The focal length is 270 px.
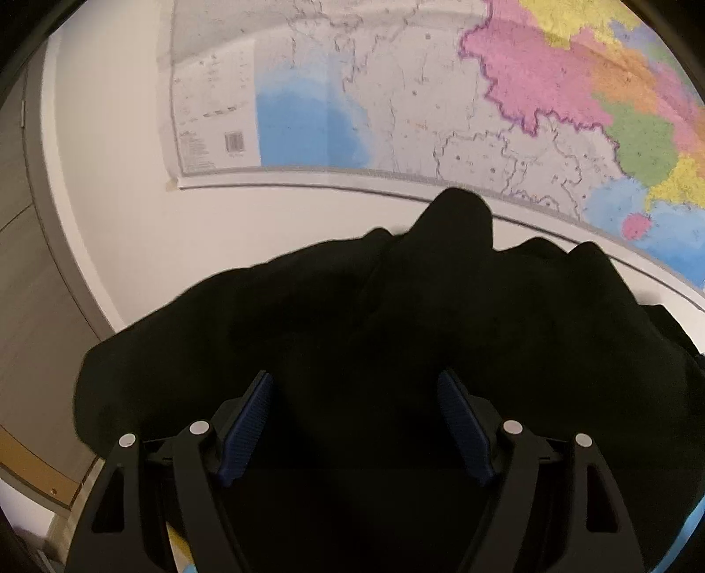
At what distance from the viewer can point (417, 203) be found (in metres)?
0.207

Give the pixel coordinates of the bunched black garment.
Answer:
[396, 334]

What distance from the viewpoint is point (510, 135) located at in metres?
0.143

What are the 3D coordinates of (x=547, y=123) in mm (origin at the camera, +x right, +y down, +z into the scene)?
(140, -129, 123)

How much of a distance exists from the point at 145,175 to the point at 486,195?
0.443 metres

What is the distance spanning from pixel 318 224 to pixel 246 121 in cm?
12.9

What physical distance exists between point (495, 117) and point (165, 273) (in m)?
0.539

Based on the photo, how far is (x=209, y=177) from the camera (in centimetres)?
25.5

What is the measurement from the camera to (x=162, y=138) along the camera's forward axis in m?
0.236

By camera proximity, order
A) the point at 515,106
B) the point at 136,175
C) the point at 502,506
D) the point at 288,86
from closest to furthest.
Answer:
the point at 502,506, the point at 515,106, the point at 288,86, the point at 136,175

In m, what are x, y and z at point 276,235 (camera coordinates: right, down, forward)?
(-0.082, -0.073, 0.278)

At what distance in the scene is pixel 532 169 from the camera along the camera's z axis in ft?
0.498

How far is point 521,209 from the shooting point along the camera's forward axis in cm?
17.5

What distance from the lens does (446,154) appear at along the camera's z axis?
0.564ft

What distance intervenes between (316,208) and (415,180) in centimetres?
9.6

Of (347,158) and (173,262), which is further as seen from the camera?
(173,262)

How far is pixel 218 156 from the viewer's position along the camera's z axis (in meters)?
0.234

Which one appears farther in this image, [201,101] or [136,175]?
[136,175]
